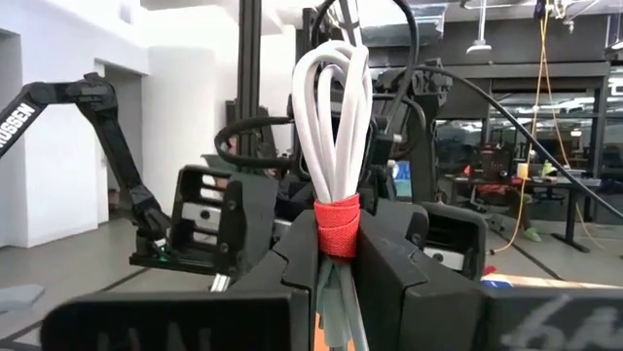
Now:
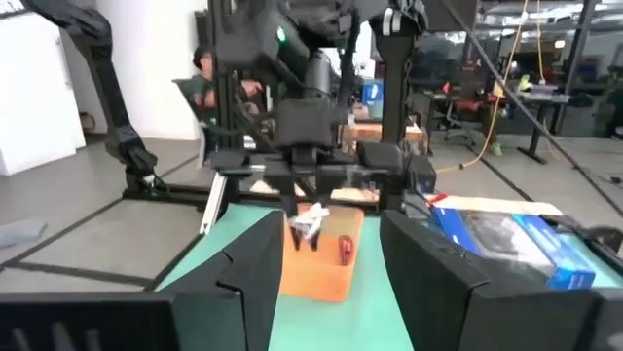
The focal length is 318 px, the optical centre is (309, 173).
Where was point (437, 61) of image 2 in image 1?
[455, 147]
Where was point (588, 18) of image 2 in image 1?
[602, 108]
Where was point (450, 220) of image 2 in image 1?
hidden
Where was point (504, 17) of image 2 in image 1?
[516, 108]
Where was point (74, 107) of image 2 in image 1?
[104, 183]
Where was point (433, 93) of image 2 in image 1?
[454, 176]
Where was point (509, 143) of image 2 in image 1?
[541, 229]
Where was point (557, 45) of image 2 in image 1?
[573, 134]
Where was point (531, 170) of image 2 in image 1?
[572, 258]
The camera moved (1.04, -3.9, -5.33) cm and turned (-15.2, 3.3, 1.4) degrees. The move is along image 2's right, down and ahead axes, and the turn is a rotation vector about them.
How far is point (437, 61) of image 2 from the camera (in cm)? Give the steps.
Match in image 1: (455, 147)
Lens distortion: small
With the camera's turn undone = (455, 147) rotated by (15.2, -3.3, -1.4) degrees = (440, 56)
Shift in y = 56 − 61 = -5 px, too small to triangulate
Depth ≈ 367.7 cm
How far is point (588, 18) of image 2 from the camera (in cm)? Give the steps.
Match in image 1: (602, 108)
Lens distortion: small
With the camera's turn undone = (602, 108) rotated by (15.2, -3.3, -1.4) degrees = (593, 11)
Shift in y = 11 − 18 = -7 px, too small to triangulate
Depth ≈ 359.0 cm
